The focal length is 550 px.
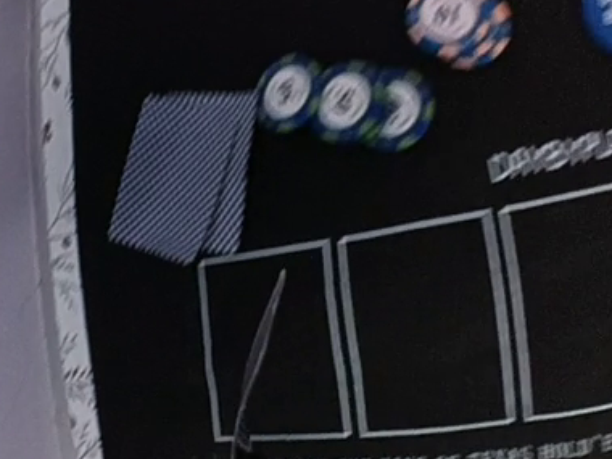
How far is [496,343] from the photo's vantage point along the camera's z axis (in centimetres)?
23.1

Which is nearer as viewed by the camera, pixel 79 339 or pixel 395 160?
pixel 395 160

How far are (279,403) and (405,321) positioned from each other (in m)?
0.075

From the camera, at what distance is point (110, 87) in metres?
0.310

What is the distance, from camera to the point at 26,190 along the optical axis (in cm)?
39.4

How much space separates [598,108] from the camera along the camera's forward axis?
0.728ft

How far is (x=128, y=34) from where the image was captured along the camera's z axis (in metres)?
0.308

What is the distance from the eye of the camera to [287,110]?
0.885 feet

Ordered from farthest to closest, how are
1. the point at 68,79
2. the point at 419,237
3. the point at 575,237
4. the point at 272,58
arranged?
the point at 68,79 > the point at 272,58 > the point at 419,237 > the point at 575,237

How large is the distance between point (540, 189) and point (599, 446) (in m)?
0.118

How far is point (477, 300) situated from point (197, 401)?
0.500 feet

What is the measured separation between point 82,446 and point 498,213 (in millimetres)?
277

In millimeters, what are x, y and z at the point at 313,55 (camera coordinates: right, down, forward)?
(5, -89, 272)

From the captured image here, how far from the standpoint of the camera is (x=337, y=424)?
0.831 feet

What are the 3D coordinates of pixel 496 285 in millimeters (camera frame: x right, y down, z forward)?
(85, 25, 234)

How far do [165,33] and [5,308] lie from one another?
8.99 inches

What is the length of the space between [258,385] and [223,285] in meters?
0.055

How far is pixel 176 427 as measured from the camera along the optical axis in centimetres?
28.3

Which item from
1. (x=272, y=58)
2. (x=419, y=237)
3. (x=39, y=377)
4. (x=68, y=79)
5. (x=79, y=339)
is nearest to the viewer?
(x=419, y=237)

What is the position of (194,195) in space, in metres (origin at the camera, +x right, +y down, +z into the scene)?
(-0.059, -0.018, 0.287)

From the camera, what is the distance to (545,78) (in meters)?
0.231

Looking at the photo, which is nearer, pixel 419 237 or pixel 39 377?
pixel 419 237
